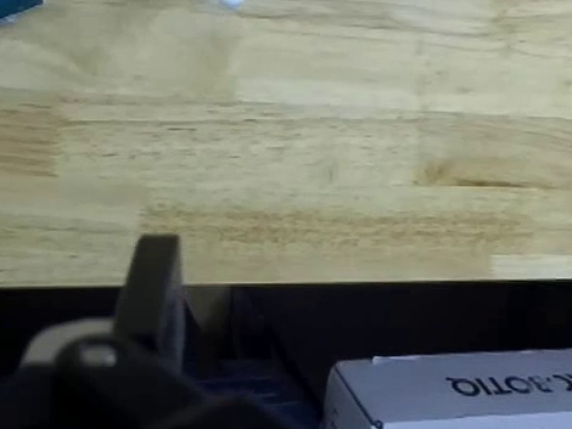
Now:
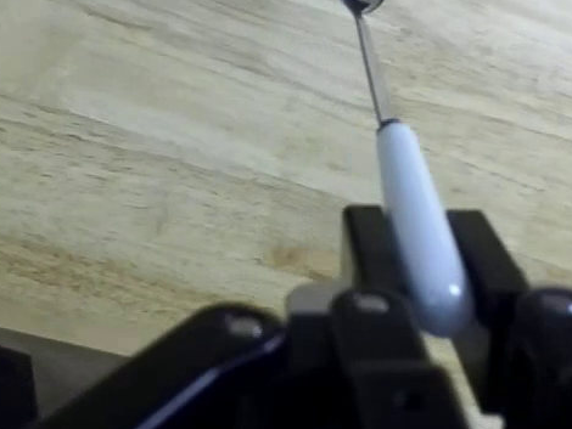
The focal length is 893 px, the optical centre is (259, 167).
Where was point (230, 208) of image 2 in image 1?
[384, 145]
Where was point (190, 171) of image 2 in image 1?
[347, 124]
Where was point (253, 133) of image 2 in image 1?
[392, 79]
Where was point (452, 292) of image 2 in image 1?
moved
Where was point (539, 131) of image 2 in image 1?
out of view
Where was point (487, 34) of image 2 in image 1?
out of view
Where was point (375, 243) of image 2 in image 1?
on the gripper
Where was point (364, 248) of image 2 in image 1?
on the gripper
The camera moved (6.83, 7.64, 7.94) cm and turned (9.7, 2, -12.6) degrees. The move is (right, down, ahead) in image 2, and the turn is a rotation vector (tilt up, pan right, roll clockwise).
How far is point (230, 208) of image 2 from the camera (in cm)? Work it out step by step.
In image 1: (384, 145)
Lens distortion: small
Without the rotation = (384, 145) rotated by (-9.7, -2, 12.6) degrees = (339, 320)
Shift in y = 320 − 208 = 112 px
Pixels from centre = 320 − 167 = 153 px
Depth = (focal length × move down − pixels from centre × move ahead) / shift = (893 × 7.64 − 153 × 7.94) / 112 = (6822.52 − 1214.82) / 112 = 5607.7 / 112 = 50.1 cm
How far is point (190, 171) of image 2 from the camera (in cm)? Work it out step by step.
In image 1: (347, 124)
Lens distortion: small
Without the rotation = (347, 124) rotated by (-9.7, -2, 12.6) degrees = (307, 291)
Shift in y = 291 − 171 = 120 px
Pixels from centre = 291 − 167 = 124 px
Depth = (focal length × move down − pixels from centre × move ahead) / shift = (893 × 7.64 − 124 × 7.94) / 120 = (6822.52 − 984.56) / 120 = 5837.96 / 120 = 48.6 cm
